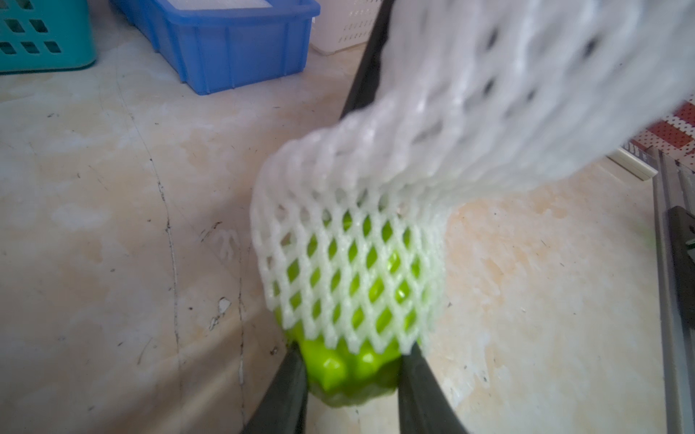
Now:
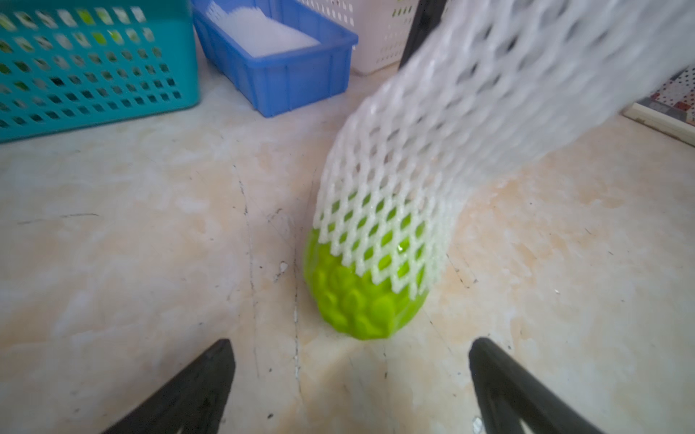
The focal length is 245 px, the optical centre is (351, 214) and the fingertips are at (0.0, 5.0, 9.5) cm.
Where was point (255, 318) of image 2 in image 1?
[181, 387]
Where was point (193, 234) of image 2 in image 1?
[81, 264]
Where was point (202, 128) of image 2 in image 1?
[99, 101]
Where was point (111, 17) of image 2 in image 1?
out of view
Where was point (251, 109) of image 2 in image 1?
[178, 81]
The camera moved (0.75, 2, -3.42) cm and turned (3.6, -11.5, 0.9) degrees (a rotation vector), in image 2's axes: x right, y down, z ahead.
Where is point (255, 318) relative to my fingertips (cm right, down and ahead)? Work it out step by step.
In image 1: (181, 387)
Lens distortion: small
With the camera's turn undone = (181, 387) rotated by (-3.6, 11.5, -0.9) degrees = (243, 393)
Disparity in y = 393 − 318 = 75 px
Pixels from centre = 393 − 214 = 179 px
Depth = (focal length × move down − pixels from centre × move ahead) / disparity = (245 × 2 − 179 × (-3.42)) / 75 = (490 − (-612.18)) / 75 = 1102.18 / 75 = 14.7 cm
Right of the camera ≈ -5.8 cm
Down from the camera ≈ 5.9 cm
Offset = (right, down, depth) − fingertips = (-5.8, 5.9, 14.7) − (0.0, 5.0, 9.5) = (-5.8, 0.9, 5.2) cm
Between the fingers? no
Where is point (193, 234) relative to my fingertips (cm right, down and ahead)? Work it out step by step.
In image 1: (81, 264)
Lens distortion: small
With the camera's turn undone = (81, 264) rotated by (-3.6, 11.5, -0.9) degrees = (169, 274)
Disparity in y = 274 − 234 = 40 px
Pixels from centre = 274 − 214 = 60 px
Depth = (focal length × move down − pixels from centre × move ahead) / disparity = (245 × 2 − 60 × (-3.42)) / 40 = (490 − (-205.2)) / 40 = 695.2 / 40 = 17.4 cm
Right of the camera = (x − centre x) × depth / focal length = (193 − 351) × 17.4 / 245 = -11.2 cm
Down from the camera = (y − centre y) × depth / focal length = (234 − 214) × 17.4 / 245 = 1.4 cm
Offset = (right, down, depth) − fingertips = (-11.2, 1.4, 17.4) − (0.0, 5.0, 9.5) = (-11.2, -3.6, 7.9) cm
Between the fingers? no
